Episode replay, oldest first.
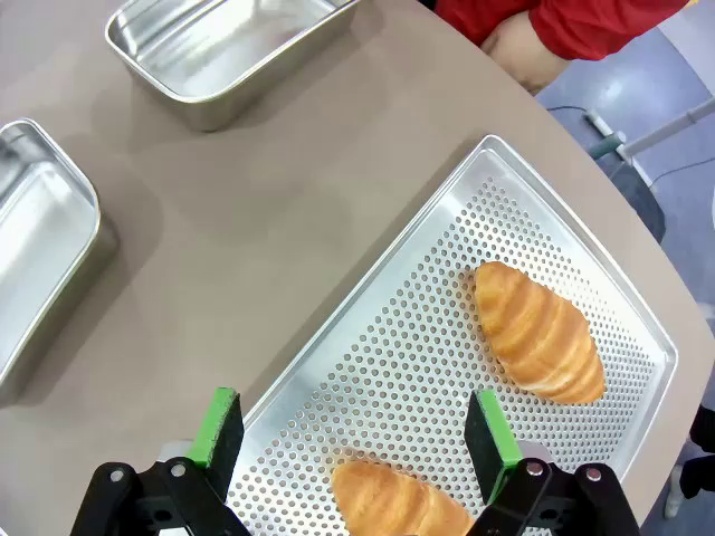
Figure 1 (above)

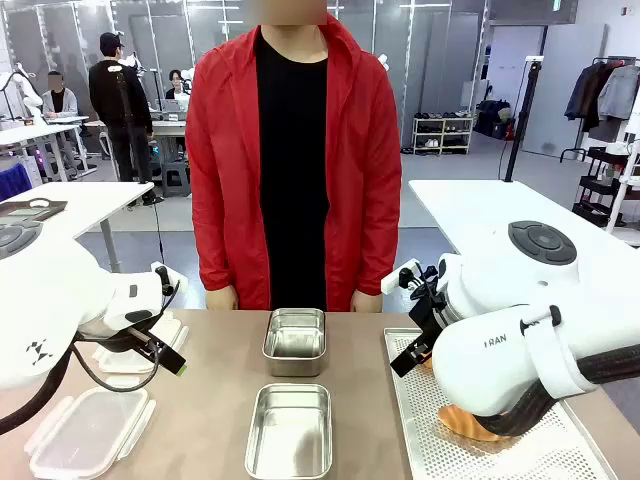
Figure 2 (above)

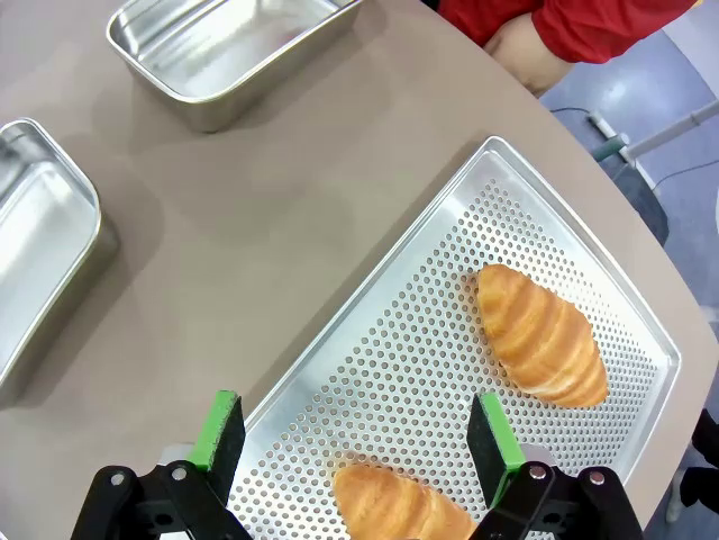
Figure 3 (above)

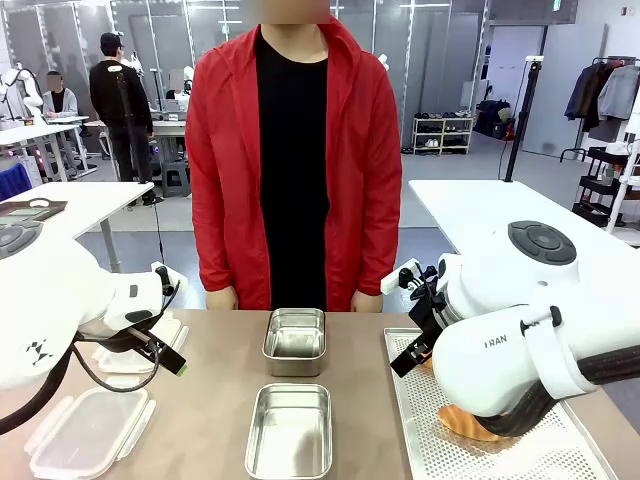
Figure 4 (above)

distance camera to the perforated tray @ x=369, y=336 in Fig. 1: 26.6cm.
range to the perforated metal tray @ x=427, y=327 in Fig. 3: 27.6cm.
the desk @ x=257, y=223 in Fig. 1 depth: 26.3cm.
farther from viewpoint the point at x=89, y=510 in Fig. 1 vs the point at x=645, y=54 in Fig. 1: The point at x=645, y=54 in Fig. 1.
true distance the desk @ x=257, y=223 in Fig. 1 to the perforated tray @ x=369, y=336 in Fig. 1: 10.6cm.
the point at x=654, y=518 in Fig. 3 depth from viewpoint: 133.4cm.
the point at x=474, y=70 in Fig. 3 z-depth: 32.4cm.
